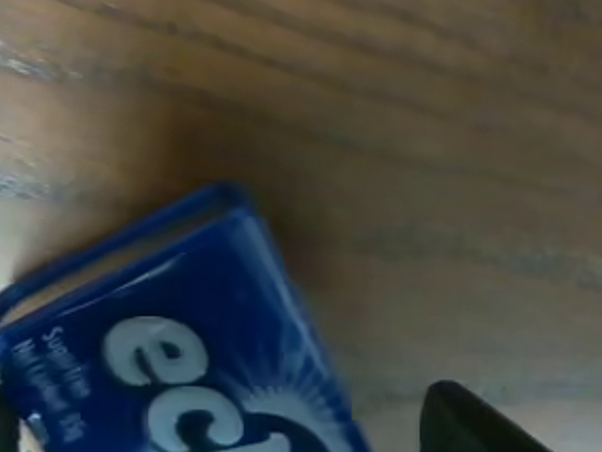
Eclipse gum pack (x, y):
<198, 425>
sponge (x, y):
Not in the image
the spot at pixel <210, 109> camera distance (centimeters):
9.9
